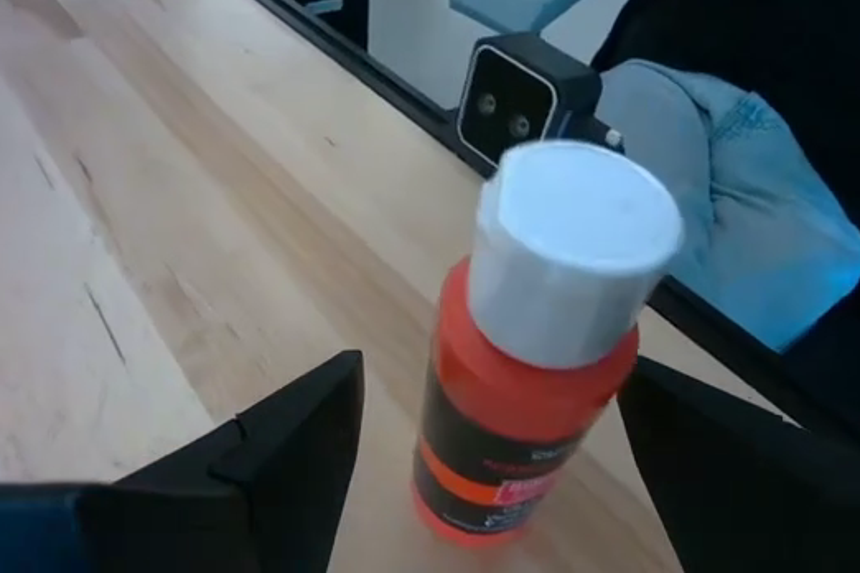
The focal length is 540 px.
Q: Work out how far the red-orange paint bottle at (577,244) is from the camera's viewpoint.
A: About 65 mm.
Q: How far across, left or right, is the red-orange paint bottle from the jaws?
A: Right: 6 mm.
